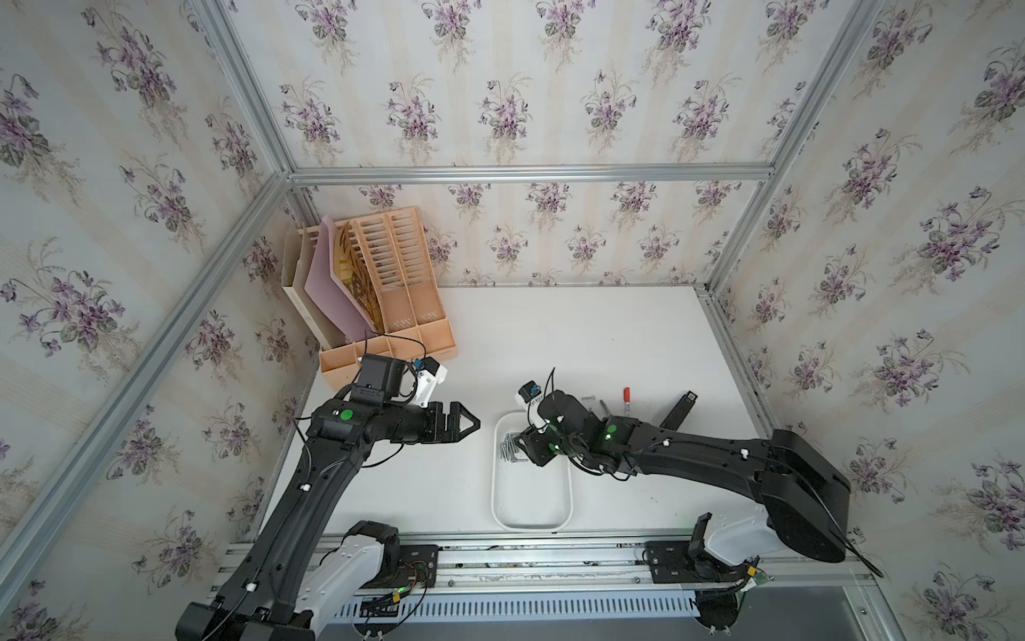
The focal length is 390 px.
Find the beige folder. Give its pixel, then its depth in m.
(296, 266), 0.842 m
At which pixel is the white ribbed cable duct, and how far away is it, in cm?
(629, 606), 71.4 cm
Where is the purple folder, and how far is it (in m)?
(323, 287), 0.856 m
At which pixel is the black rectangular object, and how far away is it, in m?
(675, 417), 0.947 m
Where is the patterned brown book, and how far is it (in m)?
(352, 271), 0.994 m
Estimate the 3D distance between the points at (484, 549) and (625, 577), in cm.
27.6
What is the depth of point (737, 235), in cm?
111.2
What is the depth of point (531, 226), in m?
1.122
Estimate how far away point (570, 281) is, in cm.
126.1
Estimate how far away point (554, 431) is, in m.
0.649
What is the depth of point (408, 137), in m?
0.926
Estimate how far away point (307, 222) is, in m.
1.035
